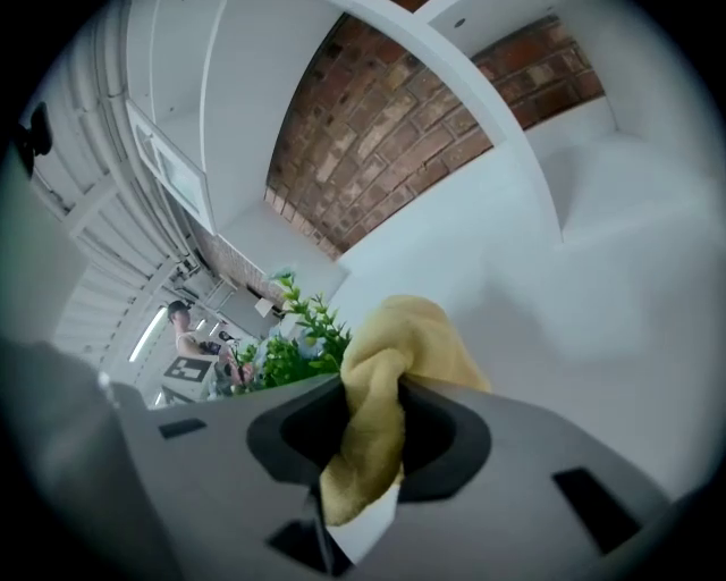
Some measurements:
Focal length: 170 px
So how far away from us is point (455, 396) in this picture in cm? Roughly is fine. Don't use digits.
seven centimetres
Point (368, 151) closer than point (486, 339)? (yes/no)
no
How far does point (296, 267) sit from point (455, 396) in cm? Roughly is fine. Don't use digits.
seventy centimetres
What's the camera depth reading for point (296, 267) in cm? Roughly is fine. Don't use digits.
sixty-seven centimetres
What distance is point (227, 293) from the camera at in cm? Roughly is fine. Don't use digits.
two hundred seventy-two centimetres
